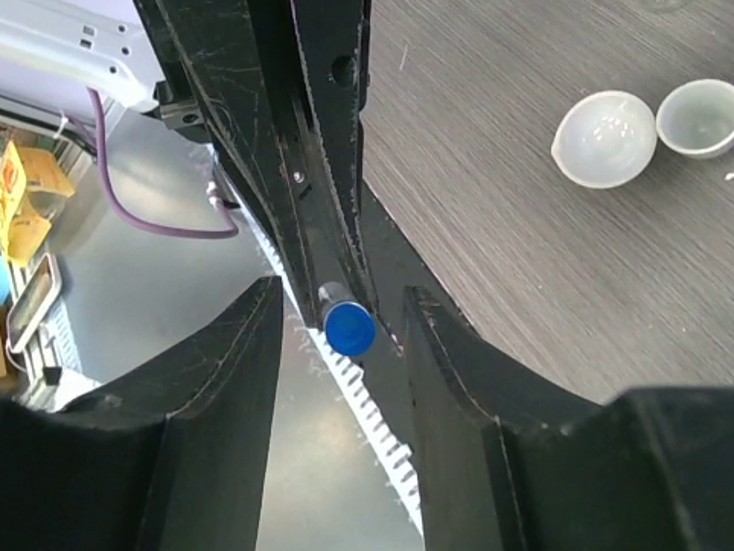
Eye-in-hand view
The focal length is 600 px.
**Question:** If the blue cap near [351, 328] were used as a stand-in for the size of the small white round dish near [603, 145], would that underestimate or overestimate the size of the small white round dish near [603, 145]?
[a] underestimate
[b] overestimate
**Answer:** a

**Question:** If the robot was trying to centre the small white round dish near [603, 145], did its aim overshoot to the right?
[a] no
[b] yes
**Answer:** a

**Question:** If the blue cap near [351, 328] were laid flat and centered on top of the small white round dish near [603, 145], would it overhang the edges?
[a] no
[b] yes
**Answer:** a

